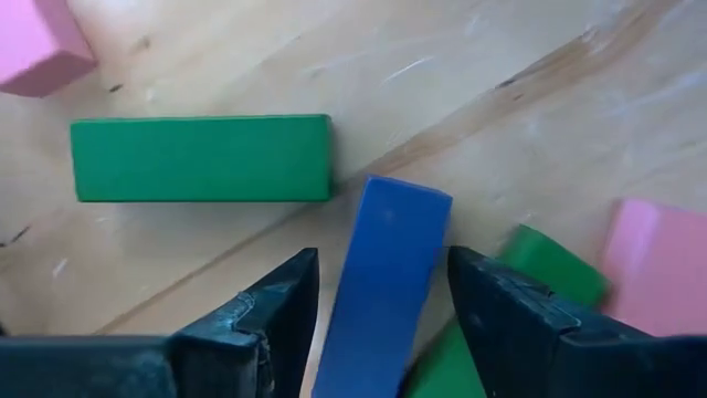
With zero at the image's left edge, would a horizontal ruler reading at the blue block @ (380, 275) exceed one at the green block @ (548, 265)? no
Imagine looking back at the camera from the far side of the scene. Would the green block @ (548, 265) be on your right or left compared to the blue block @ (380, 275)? left
